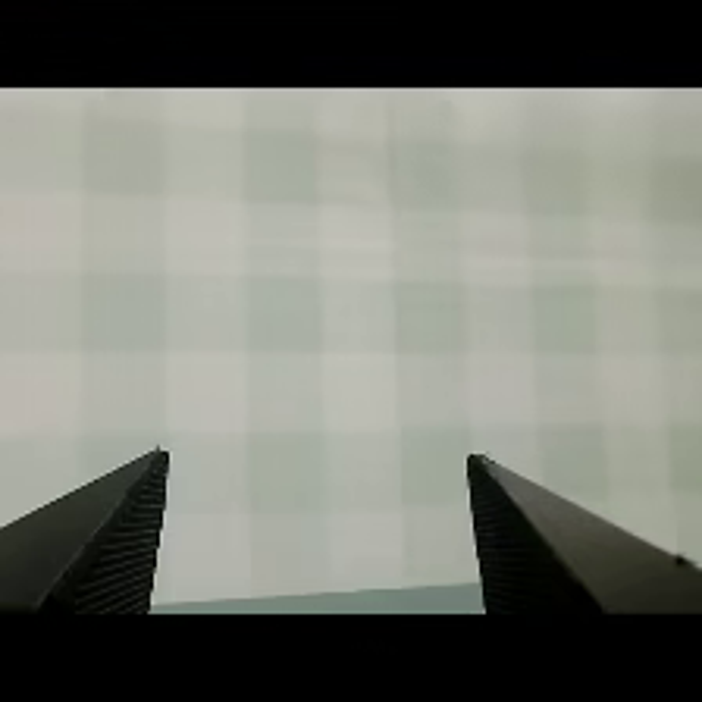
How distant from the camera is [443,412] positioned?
38.2cm

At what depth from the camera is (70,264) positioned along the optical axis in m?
0.35

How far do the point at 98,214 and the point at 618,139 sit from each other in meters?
0.29

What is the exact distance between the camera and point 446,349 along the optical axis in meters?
0.39

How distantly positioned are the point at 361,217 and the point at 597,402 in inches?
6.28

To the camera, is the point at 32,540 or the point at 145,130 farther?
the point at 145,130

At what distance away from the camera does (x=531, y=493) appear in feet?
0.34

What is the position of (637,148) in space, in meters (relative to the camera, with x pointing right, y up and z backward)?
(0.177, 0.122, -0.428)

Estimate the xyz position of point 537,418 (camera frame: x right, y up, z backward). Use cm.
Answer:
(11.0, -2.9, -39.4)

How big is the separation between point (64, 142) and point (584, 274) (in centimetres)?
27.5

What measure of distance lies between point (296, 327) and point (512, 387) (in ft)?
0.39

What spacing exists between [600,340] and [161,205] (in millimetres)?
241

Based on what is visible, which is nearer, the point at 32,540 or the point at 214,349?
the point at 32,540

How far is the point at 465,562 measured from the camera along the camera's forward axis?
0.38 m

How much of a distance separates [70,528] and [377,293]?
0.30m

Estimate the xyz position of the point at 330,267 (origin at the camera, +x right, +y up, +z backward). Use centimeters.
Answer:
(0.2, 4.8, -37.8)

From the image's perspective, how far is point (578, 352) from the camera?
40.4cm

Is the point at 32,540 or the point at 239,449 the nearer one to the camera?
the point at 32,540

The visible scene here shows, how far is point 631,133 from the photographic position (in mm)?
428

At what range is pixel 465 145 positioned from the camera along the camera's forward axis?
0.40m

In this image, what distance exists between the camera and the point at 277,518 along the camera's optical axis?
35.8 centimetres
